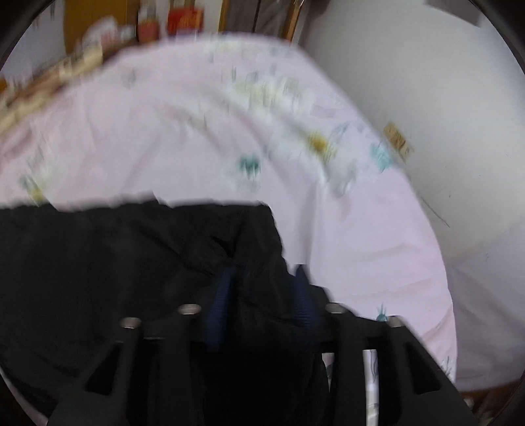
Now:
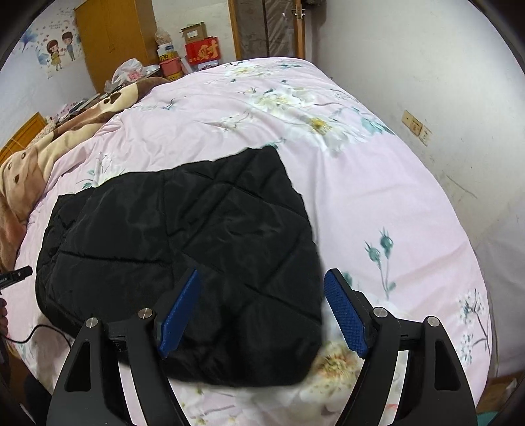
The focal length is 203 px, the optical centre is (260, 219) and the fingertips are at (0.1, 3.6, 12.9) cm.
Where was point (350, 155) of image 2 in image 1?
[355, 199]
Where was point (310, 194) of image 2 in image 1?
[301, 249]
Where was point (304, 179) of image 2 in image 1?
[293, 224]
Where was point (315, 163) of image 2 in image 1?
[311, 204]
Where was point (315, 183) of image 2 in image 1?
[310, 237]
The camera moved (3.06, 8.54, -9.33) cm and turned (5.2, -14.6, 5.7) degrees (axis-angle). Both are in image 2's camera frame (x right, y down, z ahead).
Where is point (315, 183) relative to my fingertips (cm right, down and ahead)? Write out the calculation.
Same point in image 1: (310, 237)
Lens distortion: small
Without the rotation = (310, 237) rotated by (-5.2, 14.6, -5.7) degrees = (374, 250)
Shift in y = 250 − 183 = 67 px
Pixels from centre = 250 − 219 = 31 px
Depth = (focal length × move down − pixels from centre × move ahead) / shift = (203 × 8.54 − 31 × (-9.33)) / 67 = (1733.62 − (-289.23)) / 67 = 2022.85 / 67 = 30.2 cm
Right of the camera ≈ 8.4 cm
Down from the camera ≈ -5.6 cm
Offset = (right, down, depth) − fingertips = (8.4, -5.6, 30.2) − (0.1, 3.6, 12.9) = (8.3, -9.2, 17.3) cm
Is that point where the fingertips would close? no
